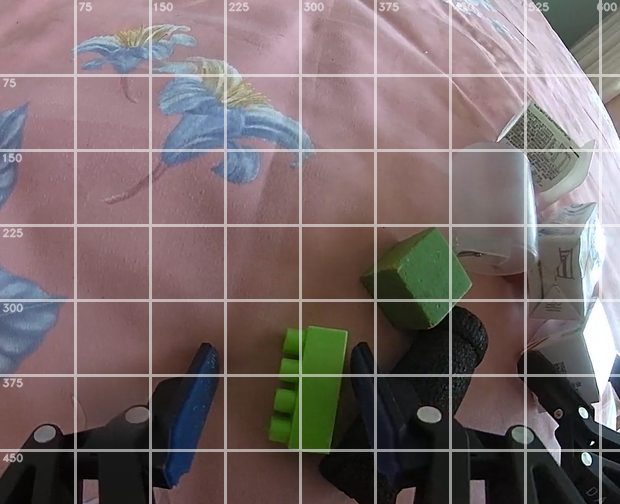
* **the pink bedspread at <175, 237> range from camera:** 0.11 m
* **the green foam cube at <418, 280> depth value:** 0.12 m
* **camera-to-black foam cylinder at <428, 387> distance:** 0.10 m
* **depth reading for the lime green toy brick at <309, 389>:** 0.09 m
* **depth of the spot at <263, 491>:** 0.09 m
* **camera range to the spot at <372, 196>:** 0.15 m
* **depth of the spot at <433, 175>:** 0.17 m
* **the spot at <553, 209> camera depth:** 0.22 m
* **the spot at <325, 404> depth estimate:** 0.09 m
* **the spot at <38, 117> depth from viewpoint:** 0.10 m
